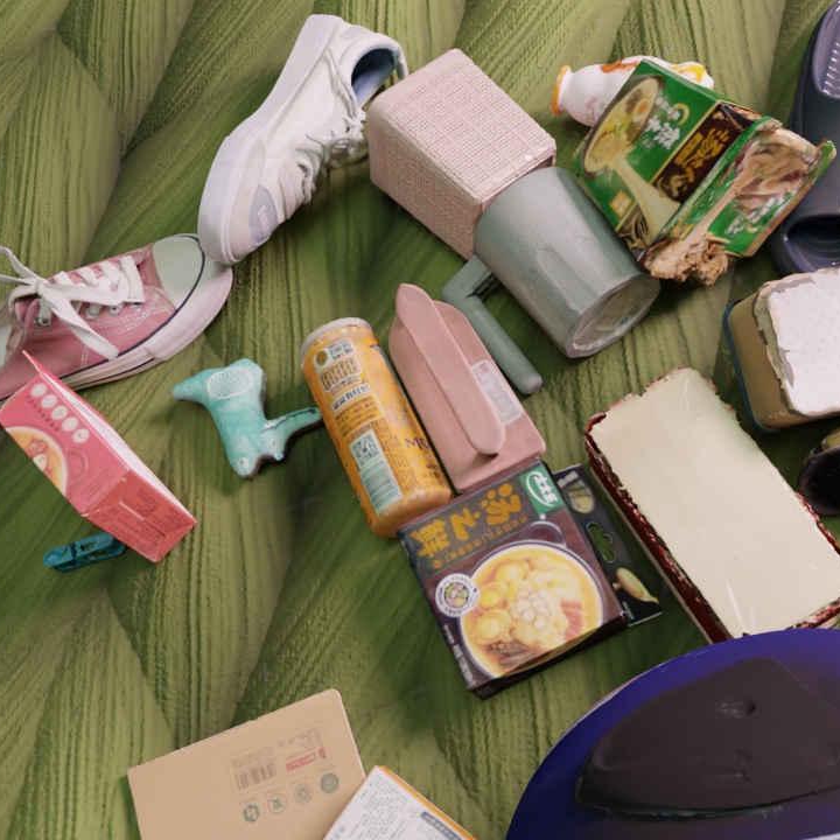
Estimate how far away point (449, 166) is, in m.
0.718
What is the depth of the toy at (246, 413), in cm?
75.8
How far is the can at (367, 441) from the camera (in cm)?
71.5
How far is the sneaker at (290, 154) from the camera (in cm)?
80.5
